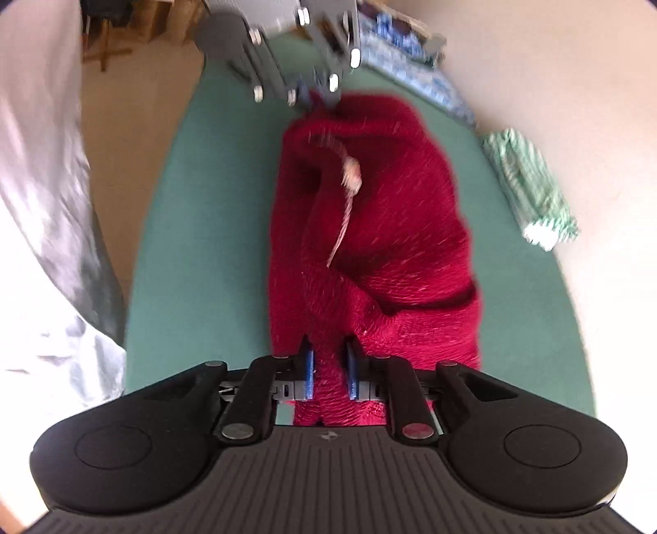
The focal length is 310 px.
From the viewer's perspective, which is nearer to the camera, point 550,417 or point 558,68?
point 550,417

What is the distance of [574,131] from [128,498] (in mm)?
911

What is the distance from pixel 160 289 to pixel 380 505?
0.22 m

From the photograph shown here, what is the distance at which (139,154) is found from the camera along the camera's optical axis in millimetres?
1015

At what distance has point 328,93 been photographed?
261mm

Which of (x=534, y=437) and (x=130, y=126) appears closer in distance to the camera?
(x=534, y=437)

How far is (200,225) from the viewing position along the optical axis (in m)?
0.24

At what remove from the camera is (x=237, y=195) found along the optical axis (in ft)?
0.87

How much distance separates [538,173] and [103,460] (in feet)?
2.62

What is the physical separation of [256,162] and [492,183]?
1.764 ft

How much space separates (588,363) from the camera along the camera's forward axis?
48.7 centimetres

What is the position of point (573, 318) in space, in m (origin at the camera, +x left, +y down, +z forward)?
(-0.557, 0.104, 0.547)

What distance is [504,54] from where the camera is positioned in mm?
695

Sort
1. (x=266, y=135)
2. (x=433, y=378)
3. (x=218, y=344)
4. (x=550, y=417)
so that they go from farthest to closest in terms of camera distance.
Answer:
(x=266, y=135), (x=218, y=344), (x=433, y=378), (x=550, y=417)

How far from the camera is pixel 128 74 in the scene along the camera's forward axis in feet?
3.75

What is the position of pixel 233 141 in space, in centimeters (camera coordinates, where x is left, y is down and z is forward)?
(10.6, -14.0, 28.9)

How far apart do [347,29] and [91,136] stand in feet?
4.48

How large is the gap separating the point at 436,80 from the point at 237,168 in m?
0.79

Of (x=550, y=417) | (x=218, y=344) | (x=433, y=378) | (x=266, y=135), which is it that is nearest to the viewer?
(x=550, y=417)

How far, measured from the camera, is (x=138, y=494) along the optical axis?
34 millimetres

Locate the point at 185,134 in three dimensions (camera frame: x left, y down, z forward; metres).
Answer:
(0.153, -0.144, 0.265)

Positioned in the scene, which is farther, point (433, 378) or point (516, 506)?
point (433, 378)

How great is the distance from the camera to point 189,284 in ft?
0.72
